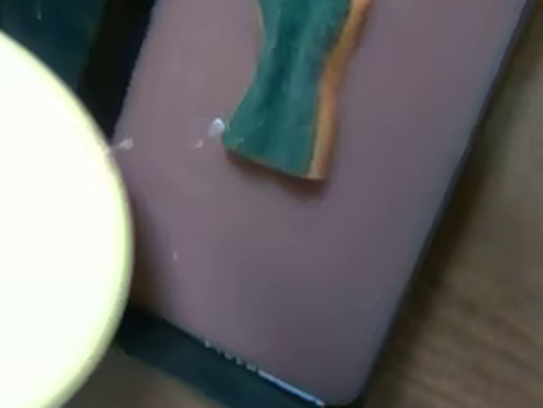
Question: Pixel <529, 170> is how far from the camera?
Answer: 34.8 cm

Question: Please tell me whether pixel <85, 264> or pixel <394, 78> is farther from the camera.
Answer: pixel <394, 78>

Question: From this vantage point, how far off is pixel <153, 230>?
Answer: 42.1 cm

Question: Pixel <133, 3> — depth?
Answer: 39.5 cm

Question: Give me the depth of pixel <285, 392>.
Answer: 40.1 cm

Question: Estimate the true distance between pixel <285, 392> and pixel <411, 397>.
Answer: 6.3 cm

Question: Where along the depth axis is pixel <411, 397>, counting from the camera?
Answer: 38.7 cm

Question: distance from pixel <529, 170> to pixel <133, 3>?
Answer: 21.0 cm

